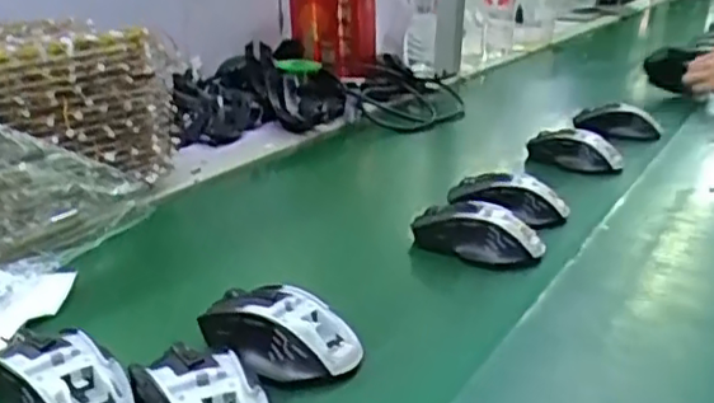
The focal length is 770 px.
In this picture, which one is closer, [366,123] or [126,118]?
[126,118]

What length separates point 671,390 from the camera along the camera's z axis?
48.4cm

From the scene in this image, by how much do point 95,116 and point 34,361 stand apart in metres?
0.336

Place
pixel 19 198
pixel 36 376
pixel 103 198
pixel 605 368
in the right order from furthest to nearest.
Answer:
pixel 103 198
pixel 19 198
pixel 605 368
pixel 36 376

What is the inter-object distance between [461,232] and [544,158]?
0.330 m

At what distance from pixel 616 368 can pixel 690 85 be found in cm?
86.5

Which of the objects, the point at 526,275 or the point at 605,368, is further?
the point at 526,275

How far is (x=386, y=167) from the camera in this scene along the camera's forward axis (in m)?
1.123

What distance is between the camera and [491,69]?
1546 mm

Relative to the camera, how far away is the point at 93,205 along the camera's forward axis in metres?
0.728

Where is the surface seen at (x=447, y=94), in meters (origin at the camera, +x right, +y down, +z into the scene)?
(0.149, -0.175, 1.270)

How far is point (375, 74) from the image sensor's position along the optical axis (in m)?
1.291

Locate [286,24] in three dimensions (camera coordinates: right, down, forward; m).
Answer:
(-0.125, -0.313, 1.370)

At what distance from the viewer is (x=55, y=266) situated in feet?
2.027

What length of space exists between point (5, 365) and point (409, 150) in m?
0.748

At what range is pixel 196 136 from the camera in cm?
102.9

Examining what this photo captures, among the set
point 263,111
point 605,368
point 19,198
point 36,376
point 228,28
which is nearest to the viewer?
point 36,376

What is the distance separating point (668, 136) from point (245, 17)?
667 mm

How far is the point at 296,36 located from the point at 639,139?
66.0 centimetres

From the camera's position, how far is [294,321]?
0.497m

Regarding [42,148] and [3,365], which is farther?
[42,148]

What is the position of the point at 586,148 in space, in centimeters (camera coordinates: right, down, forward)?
(27.2, -6.3, 91.8)

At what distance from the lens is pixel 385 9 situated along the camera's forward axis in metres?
1.636
